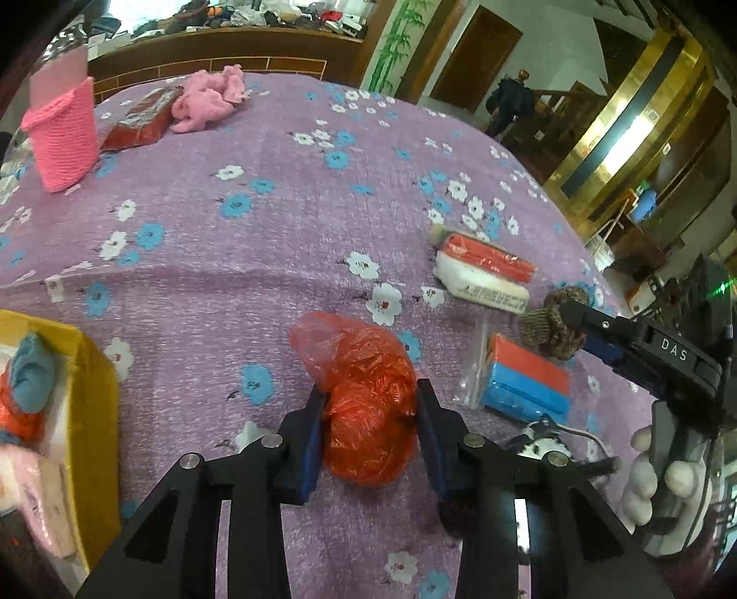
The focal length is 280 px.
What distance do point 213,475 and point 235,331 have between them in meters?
0.07

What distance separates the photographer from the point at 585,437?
0.487 ft

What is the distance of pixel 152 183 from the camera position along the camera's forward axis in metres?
0.14

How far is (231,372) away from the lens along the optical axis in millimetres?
109

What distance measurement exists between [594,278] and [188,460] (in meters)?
0.41

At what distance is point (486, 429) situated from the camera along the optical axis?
0.435 ft

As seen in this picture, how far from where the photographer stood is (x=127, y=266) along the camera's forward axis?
11.3cm

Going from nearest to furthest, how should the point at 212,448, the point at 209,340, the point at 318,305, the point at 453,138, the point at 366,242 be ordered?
the point at 212,448 → the point at 209,340 → the point at 318,305 → the point at 366,242 → the point at 453,138

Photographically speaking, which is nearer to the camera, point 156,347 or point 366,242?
point 156,347

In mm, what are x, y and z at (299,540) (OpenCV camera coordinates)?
(-27, 89, 82)

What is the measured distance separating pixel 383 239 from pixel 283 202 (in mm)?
70

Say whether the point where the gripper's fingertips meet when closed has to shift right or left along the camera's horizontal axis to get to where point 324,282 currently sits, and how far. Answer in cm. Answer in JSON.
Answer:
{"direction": "left", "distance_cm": 2.4}

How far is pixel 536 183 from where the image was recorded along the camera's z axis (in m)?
0.39

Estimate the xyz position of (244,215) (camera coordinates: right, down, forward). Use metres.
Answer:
(-0.076, -0.058, 0.155)

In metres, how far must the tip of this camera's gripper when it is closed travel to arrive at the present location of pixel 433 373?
0.03

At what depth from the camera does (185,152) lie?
17.0 centimetres

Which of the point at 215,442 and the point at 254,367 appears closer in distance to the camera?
the point at 215,442

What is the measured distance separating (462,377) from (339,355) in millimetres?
71

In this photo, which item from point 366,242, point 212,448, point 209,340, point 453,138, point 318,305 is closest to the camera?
point 212,448

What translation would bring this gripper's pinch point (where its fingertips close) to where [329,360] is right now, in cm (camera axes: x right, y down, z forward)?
(-1.6, -1.5, -1.8)

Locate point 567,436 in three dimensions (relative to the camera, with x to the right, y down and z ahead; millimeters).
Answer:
(134, 85, 145)

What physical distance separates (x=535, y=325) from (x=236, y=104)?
1.166ft

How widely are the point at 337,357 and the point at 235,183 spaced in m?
0.14

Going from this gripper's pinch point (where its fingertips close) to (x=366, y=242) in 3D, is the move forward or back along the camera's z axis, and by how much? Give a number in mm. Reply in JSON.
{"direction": "forward", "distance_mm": 43}

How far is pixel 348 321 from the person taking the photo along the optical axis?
0.13 meters

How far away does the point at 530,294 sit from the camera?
0.681 ft

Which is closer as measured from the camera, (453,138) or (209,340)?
(209,340)
